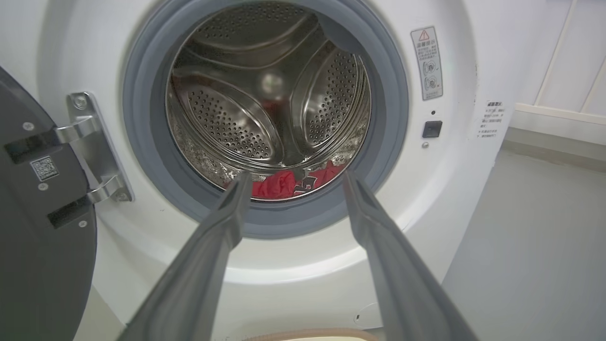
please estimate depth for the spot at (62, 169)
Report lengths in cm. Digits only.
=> 22.9
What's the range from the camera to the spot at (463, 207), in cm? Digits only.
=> 35.6
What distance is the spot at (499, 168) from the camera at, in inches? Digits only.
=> 44.0
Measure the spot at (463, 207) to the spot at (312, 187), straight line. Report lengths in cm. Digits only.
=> 27.0
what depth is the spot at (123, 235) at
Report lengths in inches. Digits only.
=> 12.7
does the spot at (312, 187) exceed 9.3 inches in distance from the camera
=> Yep
